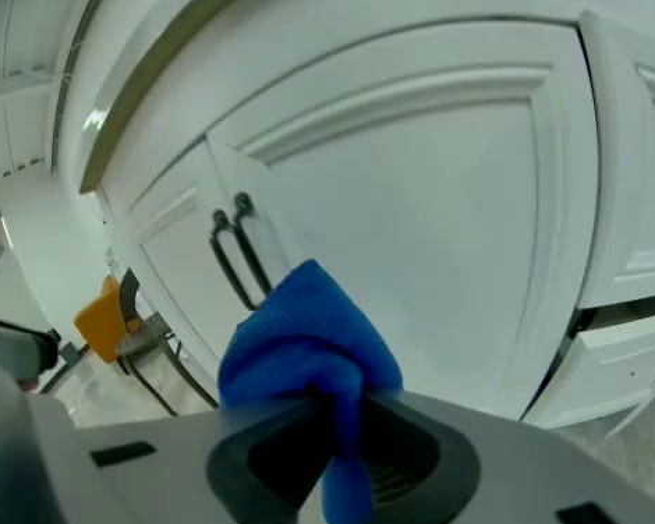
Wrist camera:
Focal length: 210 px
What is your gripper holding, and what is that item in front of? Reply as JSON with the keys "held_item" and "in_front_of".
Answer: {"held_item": "blue cloth", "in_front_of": "white cabinet door"}
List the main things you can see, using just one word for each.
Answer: cloth, gripper, cabinet, handles, drawer, chair, floor
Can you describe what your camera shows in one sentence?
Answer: My gripper is holding a bunched blue cloth in front of white cabinet doors with dark handles, with an open drawer on the right and a chair with something orange by it in the background on the left.
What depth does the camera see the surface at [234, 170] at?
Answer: 174mm.
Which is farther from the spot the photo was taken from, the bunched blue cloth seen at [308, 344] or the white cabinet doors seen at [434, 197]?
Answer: The white cabinet doors.
